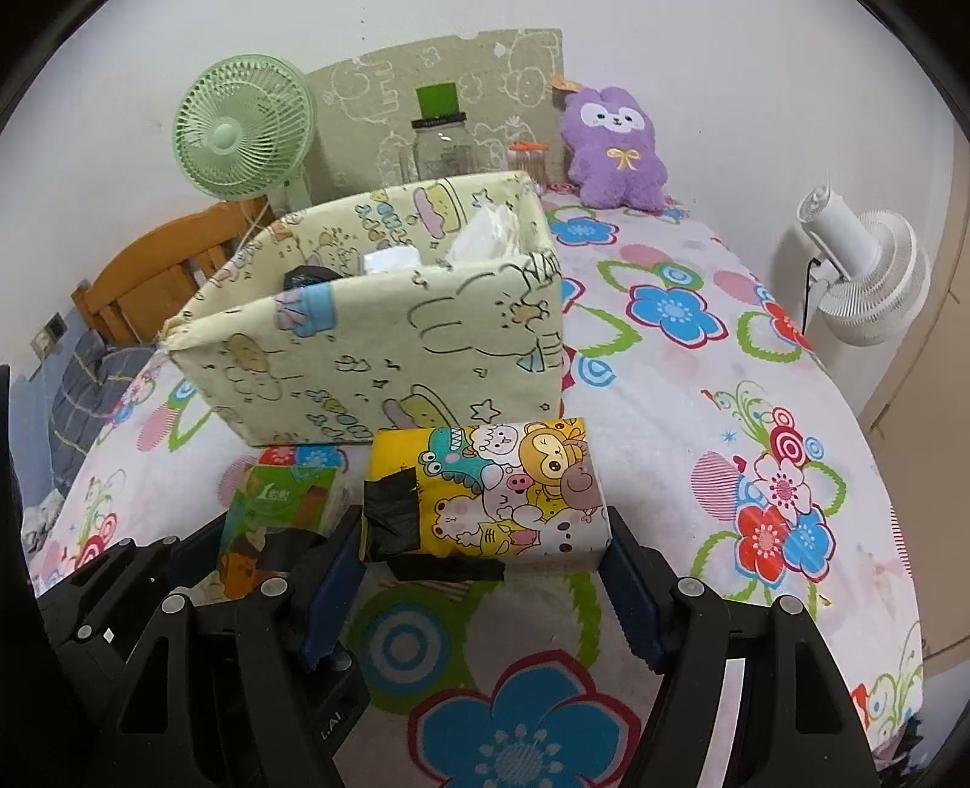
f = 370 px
how far is the green lid from the camera along each axis (x right, y down, z forward)? give three numbers in centimetres.
(-5.7, -39.2, 33.9)
If the camera's axes are x right, y down, z forward, what are the coordinates of the green fan relative to the camera, in centimetres?
(-28.6, -32.9, 28.7)
quick one: x, y, z of the yellow cartoon tissue pack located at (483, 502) from the camera in centimetres? axes x right, y down, z forward.
(0.0, 2.5, 10.7)
